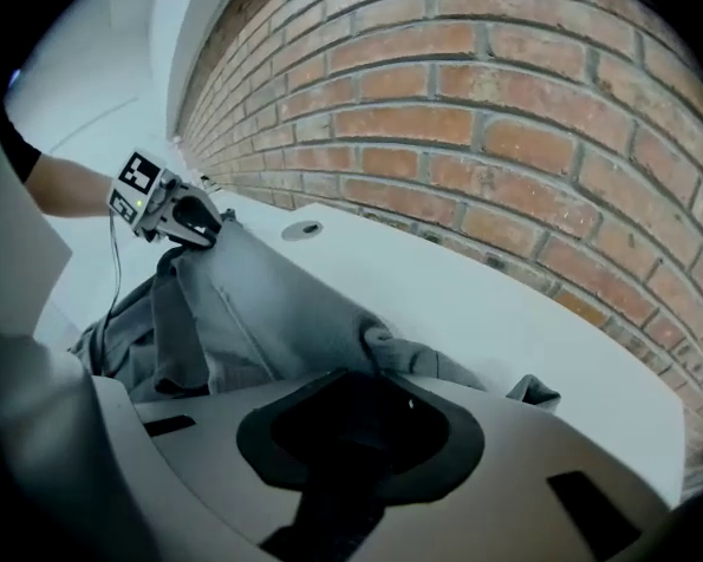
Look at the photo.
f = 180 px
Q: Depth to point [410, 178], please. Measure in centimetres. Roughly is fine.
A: ~24 centimetres
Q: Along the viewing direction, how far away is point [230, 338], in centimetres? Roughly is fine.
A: ~13 centimetres
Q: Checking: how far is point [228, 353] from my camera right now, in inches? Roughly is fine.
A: ~5 inches
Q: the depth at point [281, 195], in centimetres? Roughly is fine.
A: ~51 centimetres
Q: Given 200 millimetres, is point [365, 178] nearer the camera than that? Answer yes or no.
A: No
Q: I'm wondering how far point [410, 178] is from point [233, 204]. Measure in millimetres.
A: ~546 millimetres
